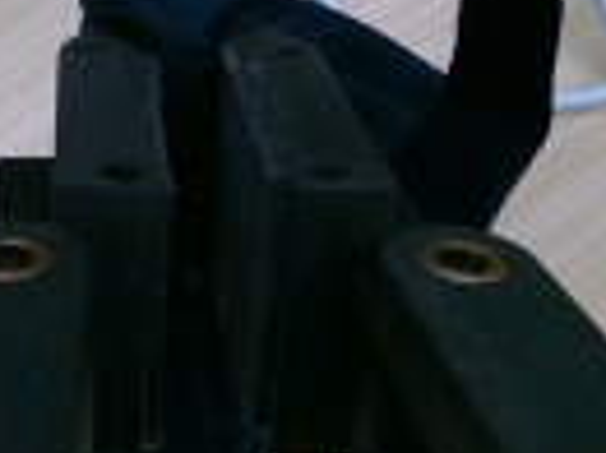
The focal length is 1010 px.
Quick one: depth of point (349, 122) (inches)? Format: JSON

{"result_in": 3.7}

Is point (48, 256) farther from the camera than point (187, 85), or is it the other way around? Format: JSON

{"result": "point (187, 85)"}

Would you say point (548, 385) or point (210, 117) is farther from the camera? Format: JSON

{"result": "point (210, 117)"}

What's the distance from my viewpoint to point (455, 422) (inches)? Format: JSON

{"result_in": 2.7}

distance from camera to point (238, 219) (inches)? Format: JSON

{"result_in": 3.8}

